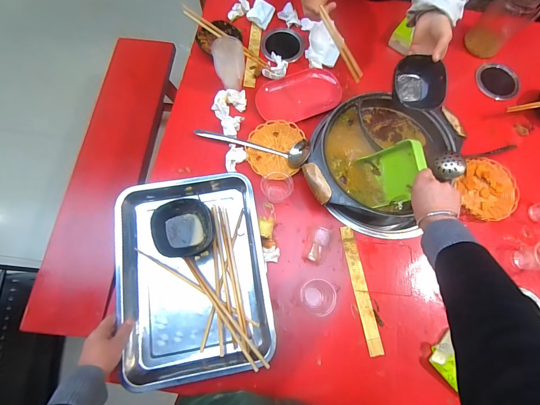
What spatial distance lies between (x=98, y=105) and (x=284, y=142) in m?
0.76

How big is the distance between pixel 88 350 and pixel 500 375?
0.56 meters

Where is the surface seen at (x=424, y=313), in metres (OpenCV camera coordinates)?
(0.321, 0.230, 0.620)

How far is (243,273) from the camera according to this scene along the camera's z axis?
0.65m

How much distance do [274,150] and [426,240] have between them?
38.7 centimetres

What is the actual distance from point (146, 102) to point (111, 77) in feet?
0.53

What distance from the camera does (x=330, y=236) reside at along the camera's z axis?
668mm

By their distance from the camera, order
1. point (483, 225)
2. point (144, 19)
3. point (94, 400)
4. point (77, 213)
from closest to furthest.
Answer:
point (94, 400), point (483, 225), point (77, 213), point (144, 19)

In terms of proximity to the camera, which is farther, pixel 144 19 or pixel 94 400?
pixel 144 19

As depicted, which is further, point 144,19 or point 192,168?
point 144,19

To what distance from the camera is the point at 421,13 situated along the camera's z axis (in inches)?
22.78

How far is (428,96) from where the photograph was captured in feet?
1.88

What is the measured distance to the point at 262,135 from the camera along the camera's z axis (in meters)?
0.72

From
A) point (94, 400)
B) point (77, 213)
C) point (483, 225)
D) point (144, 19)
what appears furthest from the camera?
point (144, 19)

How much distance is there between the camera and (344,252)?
2.163 feet

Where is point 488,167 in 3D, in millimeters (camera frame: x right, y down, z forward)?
(518, -85, 690)

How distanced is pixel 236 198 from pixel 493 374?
20.54 inches

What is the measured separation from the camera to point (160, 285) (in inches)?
25.13

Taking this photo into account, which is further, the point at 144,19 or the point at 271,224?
the point at 144,19

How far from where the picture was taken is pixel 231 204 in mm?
676

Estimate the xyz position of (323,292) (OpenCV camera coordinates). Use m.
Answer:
(0.113, 0.187, 0.632)

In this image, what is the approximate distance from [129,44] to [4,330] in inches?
46.11

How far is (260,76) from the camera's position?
0.78 m
